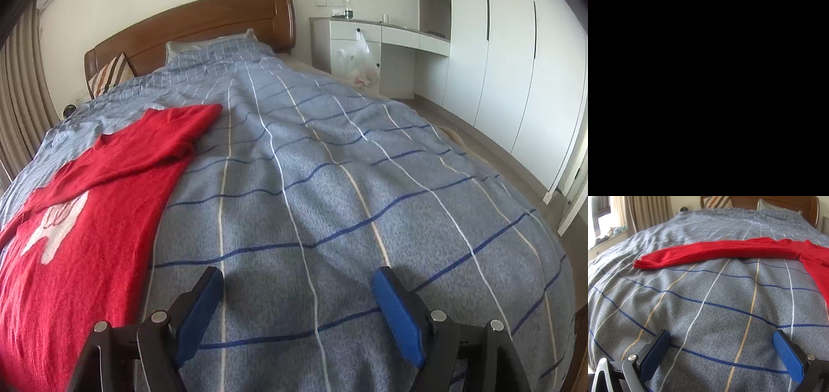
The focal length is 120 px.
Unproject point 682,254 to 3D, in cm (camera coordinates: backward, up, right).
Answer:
(-22.1, 7.6, -5.0)

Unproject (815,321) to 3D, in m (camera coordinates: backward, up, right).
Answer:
(-0.082, -0.027, 0.103)

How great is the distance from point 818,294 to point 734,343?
0.418 feet

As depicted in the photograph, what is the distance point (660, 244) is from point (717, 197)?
164.0 cm

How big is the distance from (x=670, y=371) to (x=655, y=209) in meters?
2.303

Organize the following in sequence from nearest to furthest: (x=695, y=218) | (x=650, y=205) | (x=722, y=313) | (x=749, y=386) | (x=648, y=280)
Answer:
(x=749, y=386) → (x=722, y=313) → (x=648, y=280) → (x=695, y=218) → (x=650, y=205)

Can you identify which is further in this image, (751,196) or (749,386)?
(751,196)

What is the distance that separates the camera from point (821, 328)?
0.074m

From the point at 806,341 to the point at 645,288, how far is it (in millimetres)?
193

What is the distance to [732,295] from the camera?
0.407ft

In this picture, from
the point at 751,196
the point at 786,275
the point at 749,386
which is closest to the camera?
the point at 749,386

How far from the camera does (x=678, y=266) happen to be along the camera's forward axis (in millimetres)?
188

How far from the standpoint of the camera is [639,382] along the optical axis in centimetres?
4.3

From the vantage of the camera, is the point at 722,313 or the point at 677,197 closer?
the point at 722,313

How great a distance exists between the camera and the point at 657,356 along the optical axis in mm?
73

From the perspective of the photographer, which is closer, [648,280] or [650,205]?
[648,280]

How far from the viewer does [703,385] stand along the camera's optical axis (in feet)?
0.222

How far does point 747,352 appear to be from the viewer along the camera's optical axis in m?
0.079

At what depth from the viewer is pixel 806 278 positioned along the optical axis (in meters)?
0.136

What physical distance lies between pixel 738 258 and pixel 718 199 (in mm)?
1727

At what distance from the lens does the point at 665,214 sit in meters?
1.838

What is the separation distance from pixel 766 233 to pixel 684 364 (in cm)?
46.6

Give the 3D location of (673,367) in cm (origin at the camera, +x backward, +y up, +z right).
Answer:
(-7.7, -5.5, -2.8)
